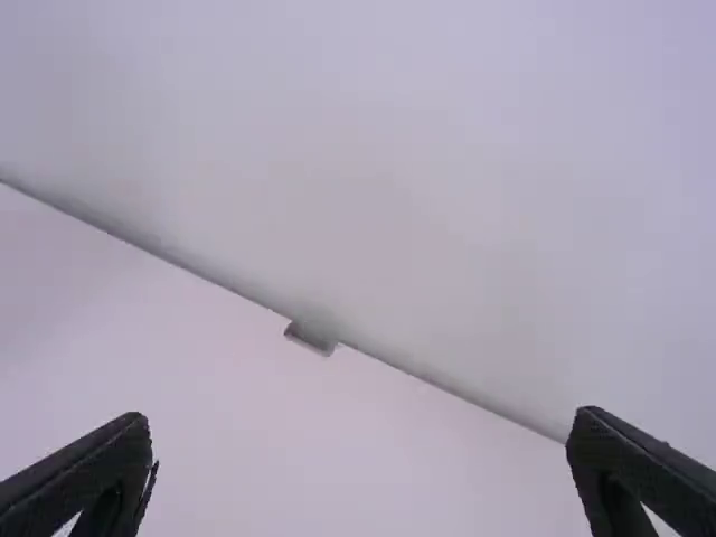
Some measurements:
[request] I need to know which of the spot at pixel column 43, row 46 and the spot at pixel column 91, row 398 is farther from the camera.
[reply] the spot at pixel column 43, row 46
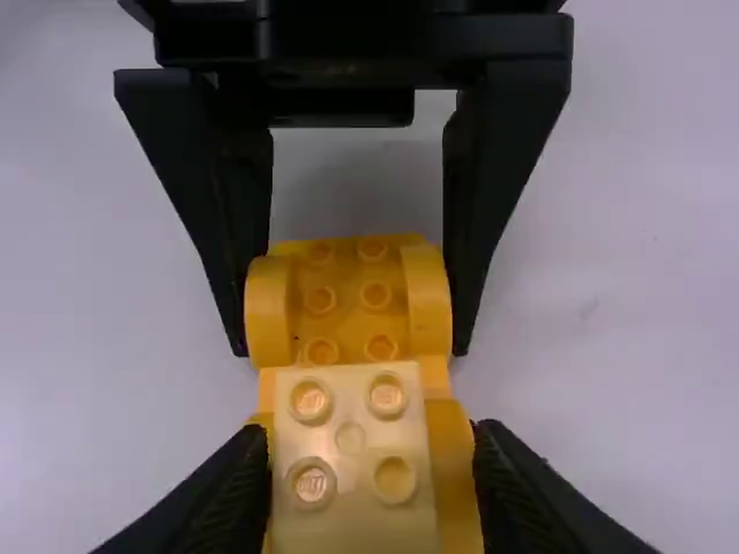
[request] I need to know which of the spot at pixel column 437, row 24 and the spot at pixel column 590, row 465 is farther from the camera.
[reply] the spot at pixel column 590, row 465
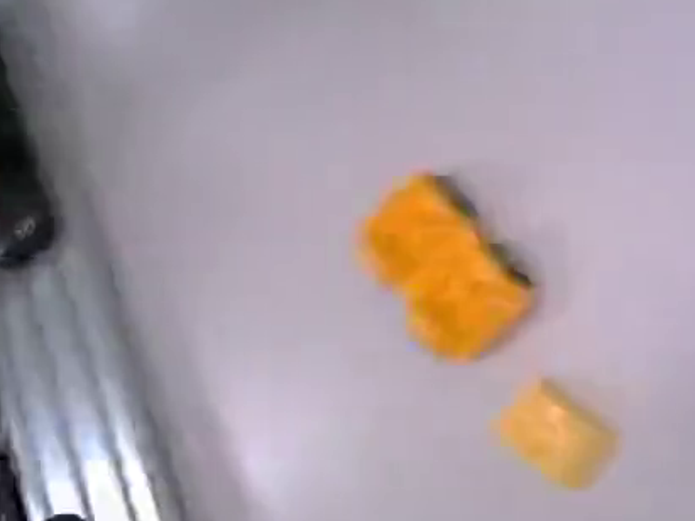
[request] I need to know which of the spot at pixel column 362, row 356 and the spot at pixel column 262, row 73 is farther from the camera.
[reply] the spot at pixel column 262, row 73
